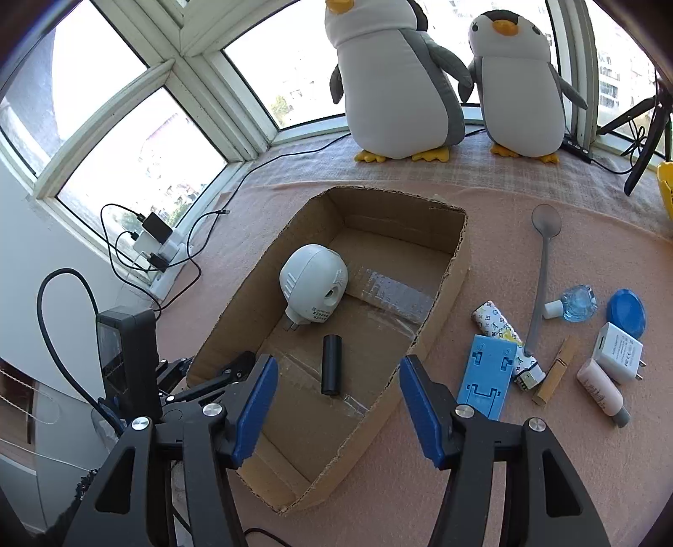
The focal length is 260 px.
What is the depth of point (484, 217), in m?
0.239
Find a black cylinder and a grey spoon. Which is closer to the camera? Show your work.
Black cylinder: at (331, 364), depth ≈ 21.3 cm
Grey spoon: at (542, 269), depth ≈ 18.5 cm
Depths: 18.5 < 21.3
Closer to the camera: grey spoon
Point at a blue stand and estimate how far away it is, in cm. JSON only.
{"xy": [485, 379], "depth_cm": 16.1}
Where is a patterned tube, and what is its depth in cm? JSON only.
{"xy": [502, 333], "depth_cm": 17.2}
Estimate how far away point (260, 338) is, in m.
0.271
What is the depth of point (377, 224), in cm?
26.9
